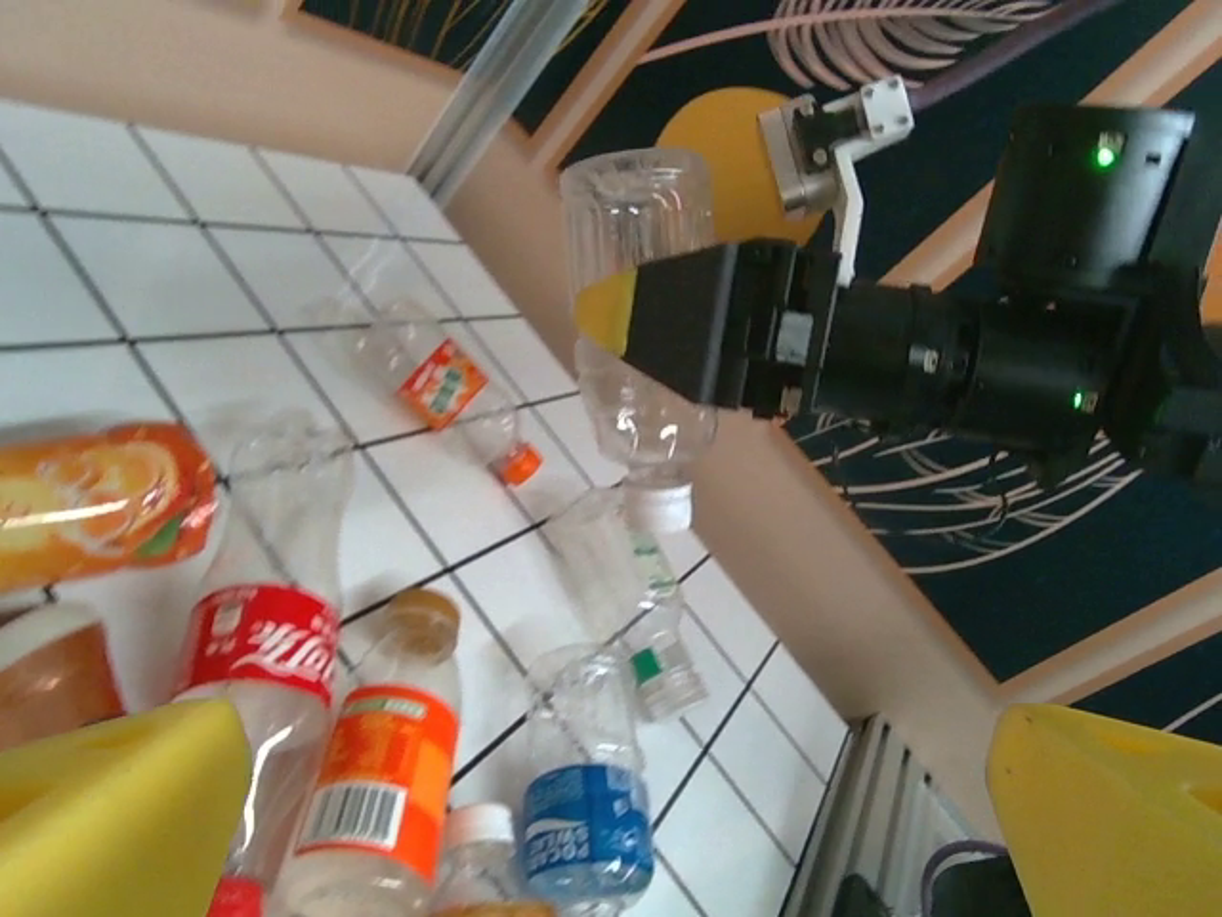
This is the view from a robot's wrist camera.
Would the blue label @ <587, 816> go between two walls 30 mm apart? True or false?
=> False
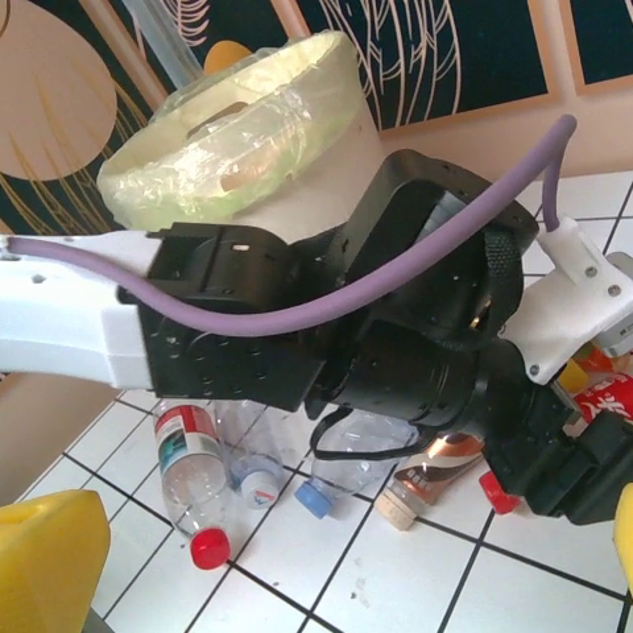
Would the red cap @ <209, 546> go between two walls 60 mm apart? True or false?
=> True
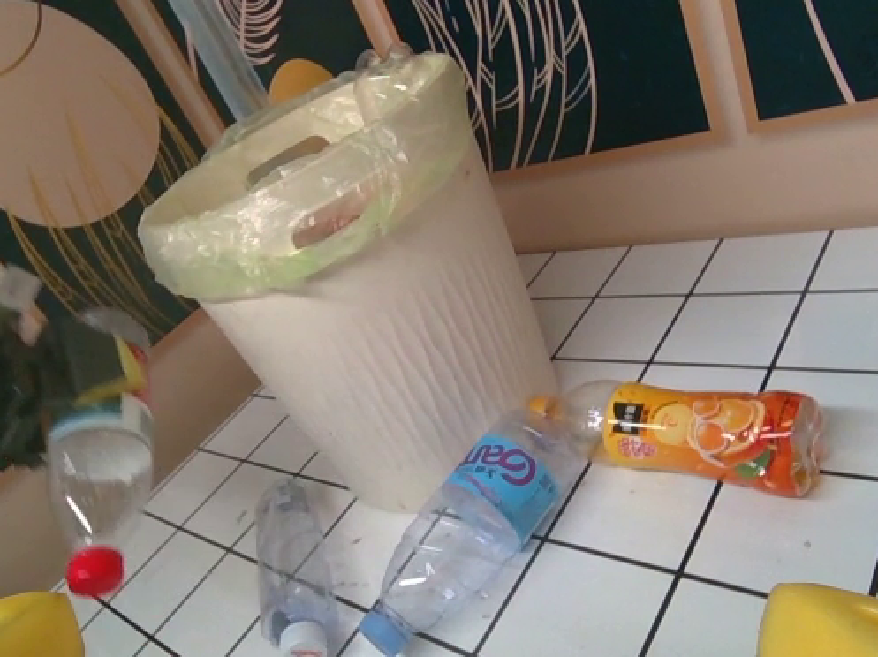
Would the blue-capped bottle @ <514, 479> go between two walls 40 mm apart? True or false?
=> False
